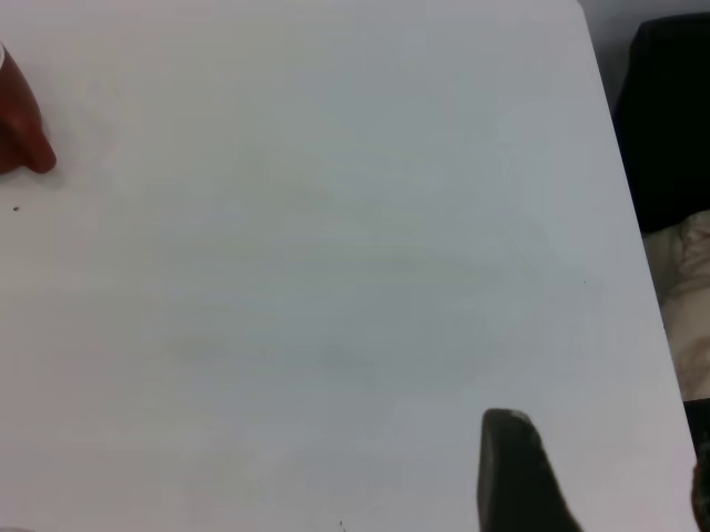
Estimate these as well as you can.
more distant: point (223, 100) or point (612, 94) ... point (612, 94)
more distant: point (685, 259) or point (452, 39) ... point (685, 259)
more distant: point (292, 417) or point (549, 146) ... point (549, 146)
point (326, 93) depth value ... 62.3 cm
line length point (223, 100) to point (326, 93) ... 9.4 cm
